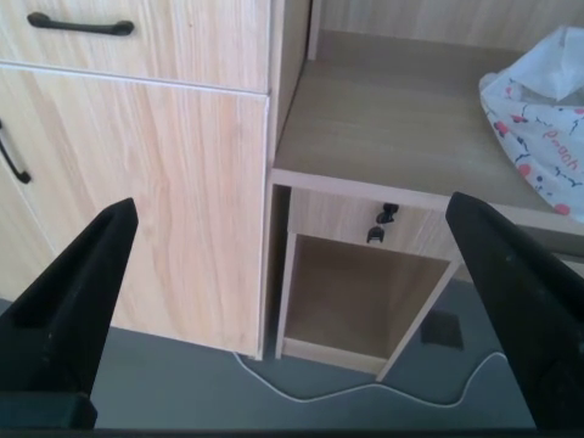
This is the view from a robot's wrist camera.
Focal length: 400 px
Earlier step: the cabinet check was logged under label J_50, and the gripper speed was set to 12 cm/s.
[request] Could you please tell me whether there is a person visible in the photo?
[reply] No, there is no person visible in the photo.
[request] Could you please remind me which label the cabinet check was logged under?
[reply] The cabinet check was logged under label J_50.
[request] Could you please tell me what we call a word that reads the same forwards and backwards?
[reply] A palindrome
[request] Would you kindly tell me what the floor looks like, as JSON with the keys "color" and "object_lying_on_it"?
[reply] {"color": "grey", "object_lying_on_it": "white cable"}
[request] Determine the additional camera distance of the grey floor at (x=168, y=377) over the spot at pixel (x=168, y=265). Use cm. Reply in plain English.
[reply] It's 24.1 centimetres deeper.
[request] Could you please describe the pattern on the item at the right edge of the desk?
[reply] It is white with small reddish-pink and blue printed motifs.
